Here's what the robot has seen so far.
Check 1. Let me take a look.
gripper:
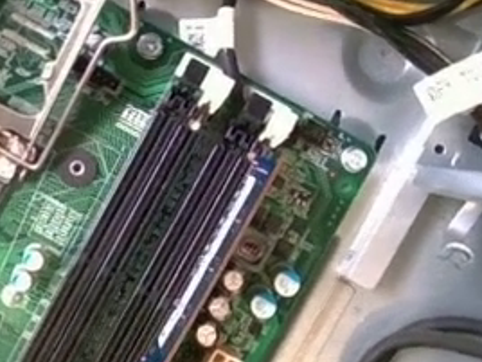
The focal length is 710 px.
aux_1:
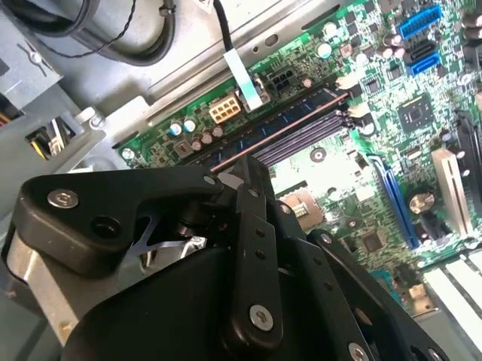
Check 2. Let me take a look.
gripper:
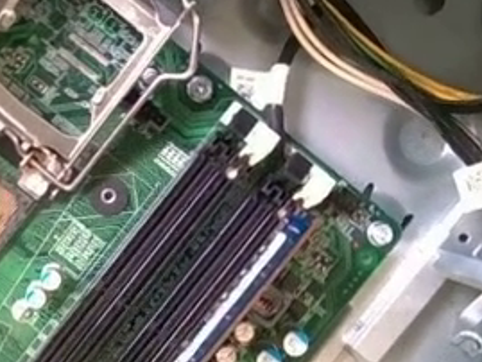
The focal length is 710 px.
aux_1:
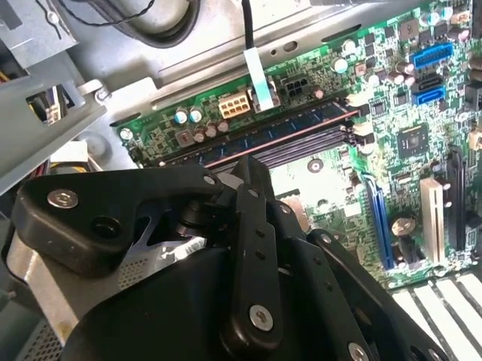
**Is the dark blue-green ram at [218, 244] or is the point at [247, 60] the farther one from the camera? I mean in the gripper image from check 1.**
point at [247, 60]

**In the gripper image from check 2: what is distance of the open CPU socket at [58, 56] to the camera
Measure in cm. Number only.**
21.3

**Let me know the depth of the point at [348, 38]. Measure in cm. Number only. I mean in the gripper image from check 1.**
23.7

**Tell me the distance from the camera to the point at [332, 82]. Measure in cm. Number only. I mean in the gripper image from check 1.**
23.7

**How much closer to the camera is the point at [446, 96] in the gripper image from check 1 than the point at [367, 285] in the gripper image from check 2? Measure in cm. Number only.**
3.2

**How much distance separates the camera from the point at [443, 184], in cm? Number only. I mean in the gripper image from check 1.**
21.1

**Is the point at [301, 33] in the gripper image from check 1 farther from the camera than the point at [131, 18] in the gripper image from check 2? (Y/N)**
Y

